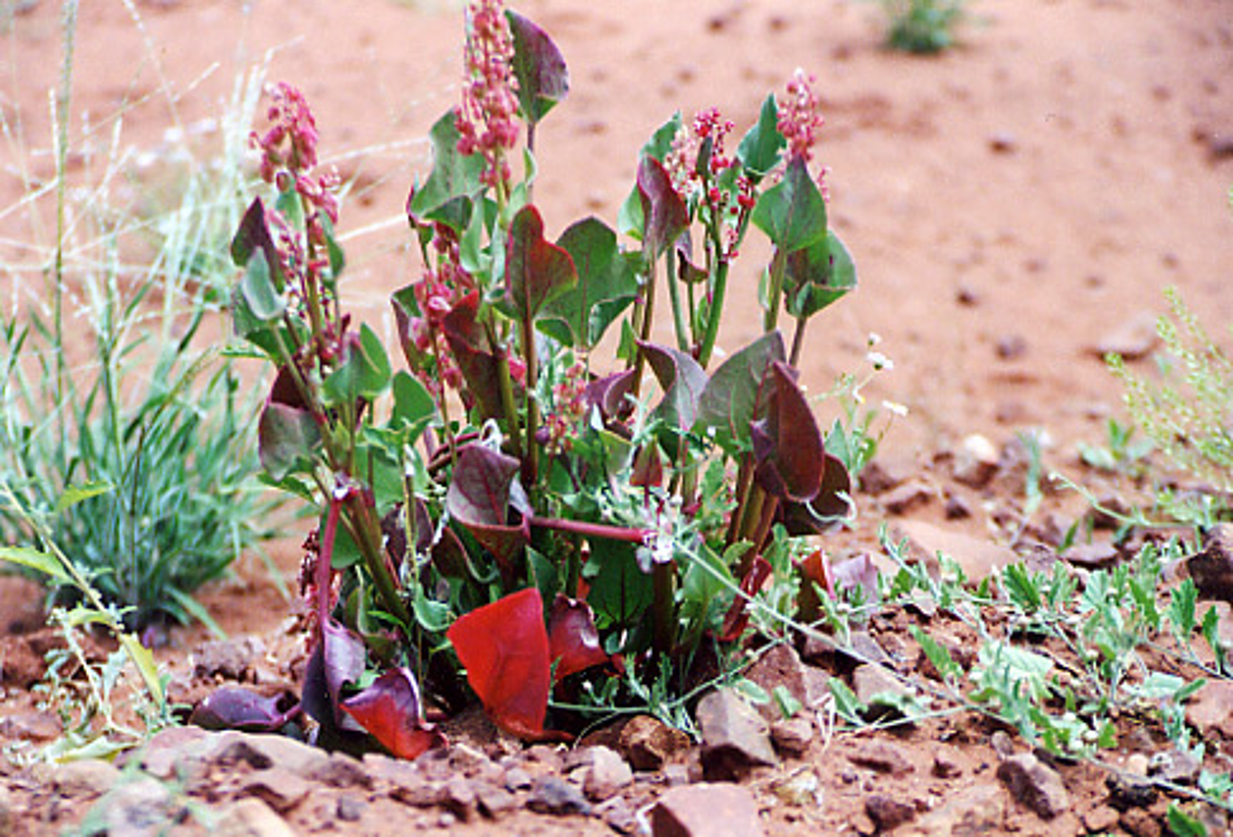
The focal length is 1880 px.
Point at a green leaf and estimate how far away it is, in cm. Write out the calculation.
Position in the image: (589, 287)
Edges: (574, 343), (607, 227)
Size in the image = √((607 − 574)² + (343 − 227)²) = 121 px
Real size ≈ 6.3 cm
Distance from the camera = focal length × real size / size in the image = 1880 × 6.3 / 121 = 97.9 cm
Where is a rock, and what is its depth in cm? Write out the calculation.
Position in the image: (955, 549)
Edges: (896, 528), (1013, 561)
Size in the image = √((1013 − 896)² + (561 − 528)²) = 122 px
Real size ≈ 8.3 cm
Distance from the camera = focal length × real size / size in the image = 1880 × 8.3 / 122 = 127.9 cm
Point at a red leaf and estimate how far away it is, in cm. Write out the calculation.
Position in the image: (508, 660)
Edges: (495, 602), (523, 736)
Size in the image = √((523 − 495)² + (736 − 602)²) = 137 px
Real size ≈ 7.1 cm
Distance from the camera = focal length × real size / size in the image = 1880 × 7.1 / 137 = 97.4 cm
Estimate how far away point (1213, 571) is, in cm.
113.1
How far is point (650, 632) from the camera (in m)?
1.04
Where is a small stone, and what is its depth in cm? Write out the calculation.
Position in the image: (731, 736)
Edges: (716, 691), (744, 772)
Size in the image = √((744 − 716)² + (772 − 691)²) = 86 px
Real size ≈ 4.4 cm
Distance from the camera = focal length × real size / size in the image = 1880 × 4.4 / 86 = 96.2 cm
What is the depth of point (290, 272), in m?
0.93
